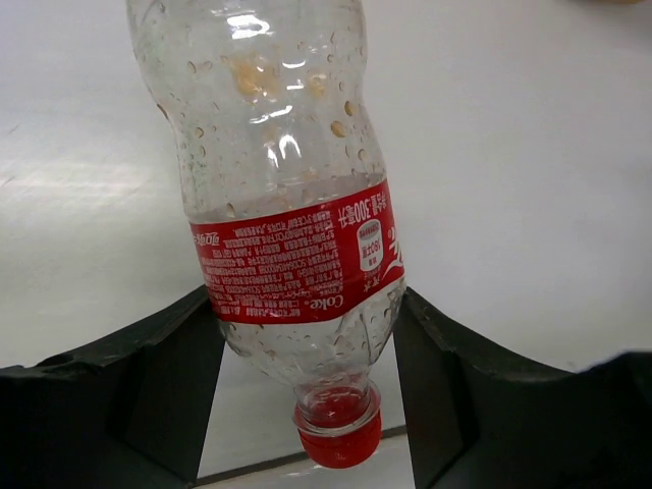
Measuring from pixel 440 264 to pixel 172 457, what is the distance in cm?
22.3

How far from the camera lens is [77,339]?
20.3cm

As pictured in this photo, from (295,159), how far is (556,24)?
316 millimetres

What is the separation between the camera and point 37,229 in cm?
19.4

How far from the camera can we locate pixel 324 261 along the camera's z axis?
10.0cm

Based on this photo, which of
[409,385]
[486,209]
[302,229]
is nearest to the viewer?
[302,229]

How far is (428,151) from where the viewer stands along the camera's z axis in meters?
0.272

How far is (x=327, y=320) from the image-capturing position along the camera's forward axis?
0.344 feet

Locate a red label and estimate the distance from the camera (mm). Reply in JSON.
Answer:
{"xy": [297, 260], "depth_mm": 100}

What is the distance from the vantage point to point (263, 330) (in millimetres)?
107

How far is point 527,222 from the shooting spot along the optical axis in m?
0.308

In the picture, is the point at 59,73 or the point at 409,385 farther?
the point at 59,73

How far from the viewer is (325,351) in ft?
0.359

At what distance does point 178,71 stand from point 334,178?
0.052 m

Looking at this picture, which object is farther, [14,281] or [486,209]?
[486,209]

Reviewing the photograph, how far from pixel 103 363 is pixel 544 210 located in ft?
1.070

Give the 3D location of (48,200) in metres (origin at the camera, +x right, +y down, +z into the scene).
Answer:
(-0.137, -0.024, 0.195)

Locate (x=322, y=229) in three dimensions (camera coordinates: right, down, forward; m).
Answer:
(-0.001, -0.005, 0.099)
